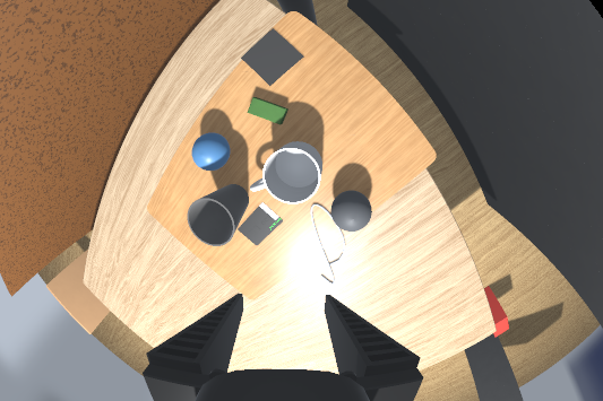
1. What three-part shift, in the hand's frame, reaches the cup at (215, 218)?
left 5.1 inches / up 0.8 inches / forward 11.6 inches
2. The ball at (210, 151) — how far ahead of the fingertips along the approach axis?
around 9.3 inches
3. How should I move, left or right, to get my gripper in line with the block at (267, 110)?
left
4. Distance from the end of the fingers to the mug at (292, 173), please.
around 11.9 inches
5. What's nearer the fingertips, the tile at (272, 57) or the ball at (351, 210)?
the ball
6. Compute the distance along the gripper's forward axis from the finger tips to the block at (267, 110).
around 9.3 inches
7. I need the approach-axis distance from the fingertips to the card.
around 13.2 inches
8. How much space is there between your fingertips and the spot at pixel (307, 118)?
around 12.5 inches
